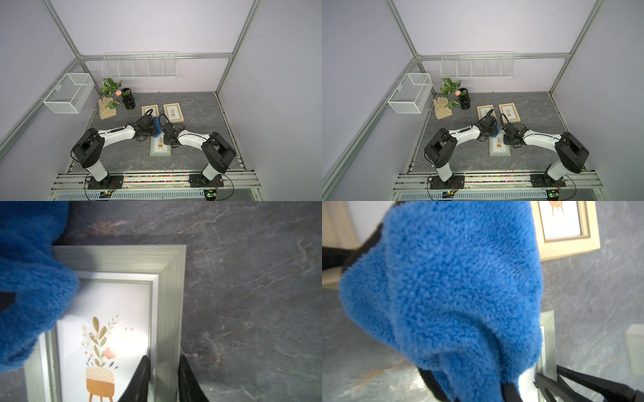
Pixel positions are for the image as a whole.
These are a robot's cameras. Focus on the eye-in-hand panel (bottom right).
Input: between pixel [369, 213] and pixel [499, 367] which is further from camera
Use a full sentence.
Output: Of pixel [369, 213] and pixel [499, 367], the camera is farther from pixel [369, 213].
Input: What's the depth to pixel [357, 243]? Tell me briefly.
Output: The camera sees pixel [357, 243] at a depth of 9.1 cm.
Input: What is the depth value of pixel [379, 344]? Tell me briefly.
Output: The camera depth at pixel [379, 344] is 10.0 cm.
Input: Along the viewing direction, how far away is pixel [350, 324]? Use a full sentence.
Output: Seen from the camera, pixel [350, 324] lies at a depth of 9.3 cm.
